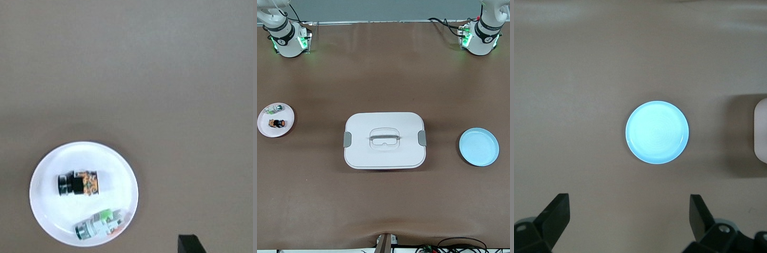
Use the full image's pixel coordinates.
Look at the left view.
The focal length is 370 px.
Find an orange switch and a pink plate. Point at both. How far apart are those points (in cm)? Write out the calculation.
Orange switch: pixel (79, 183), depth ≈ 60.8 cm
Pink plate: pixel (53, 206), depth ≈ 64.0 cm
Gap in the image plane ≈ 6.6 cm
Depth gap = 64.0 - 60.8 = 3.2 cm
Straight-line distance = √(gap in the image plane² + depth gap²) = √(6.6² + 3.2²) = 7.3 cm
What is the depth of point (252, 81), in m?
0.62
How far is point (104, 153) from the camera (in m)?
0.63
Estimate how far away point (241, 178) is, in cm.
63.4
